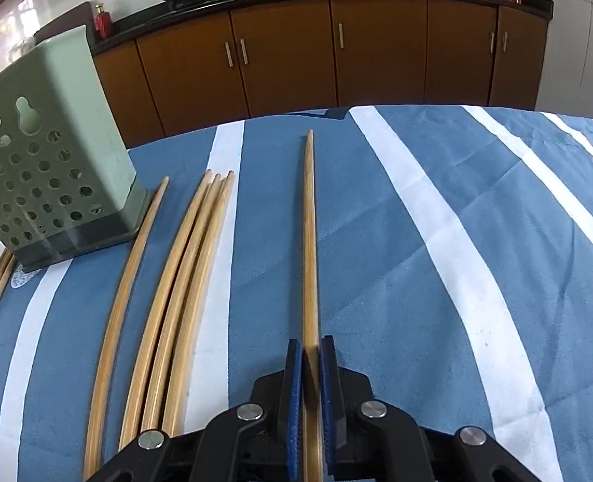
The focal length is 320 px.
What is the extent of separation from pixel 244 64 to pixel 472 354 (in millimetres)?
1278

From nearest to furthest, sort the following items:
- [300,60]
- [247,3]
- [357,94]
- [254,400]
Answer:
[254,400] < [247,3] < [300,60] < [357,94]

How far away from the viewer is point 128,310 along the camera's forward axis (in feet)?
0.51

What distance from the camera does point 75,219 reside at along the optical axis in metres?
0.18

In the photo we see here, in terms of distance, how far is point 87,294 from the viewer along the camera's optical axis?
0.17 m

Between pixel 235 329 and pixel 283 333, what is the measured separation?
23 millimetres

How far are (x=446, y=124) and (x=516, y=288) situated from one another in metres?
0.19

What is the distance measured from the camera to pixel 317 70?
1.17 meters

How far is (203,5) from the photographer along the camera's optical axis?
3.070 ft

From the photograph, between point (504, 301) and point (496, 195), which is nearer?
point (504, 301)

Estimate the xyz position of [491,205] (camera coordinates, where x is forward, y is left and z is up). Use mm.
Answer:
(178, -124, 25)

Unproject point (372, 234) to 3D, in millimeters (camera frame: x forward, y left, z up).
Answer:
(171, -41, 4)

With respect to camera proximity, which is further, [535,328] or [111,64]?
[111,64]

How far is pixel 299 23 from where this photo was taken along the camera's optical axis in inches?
40.27

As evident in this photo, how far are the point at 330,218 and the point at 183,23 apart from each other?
1201 mm

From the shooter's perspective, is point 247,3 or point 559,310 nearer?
point 559,310

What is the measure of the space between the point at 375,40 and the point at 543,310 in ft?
4.30

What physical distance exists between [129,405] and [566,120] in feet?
1.70

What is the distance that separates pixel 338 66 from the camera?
116.7cm

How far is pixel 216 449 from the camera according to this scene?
0.198ft

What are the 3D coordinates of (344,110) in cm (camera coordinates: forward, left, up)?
(29.7, -4.6, 13.0)

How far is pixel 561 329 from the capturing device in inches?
4.37

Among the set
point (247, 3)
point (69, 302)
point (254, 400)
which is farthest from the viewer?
point (247, 3)
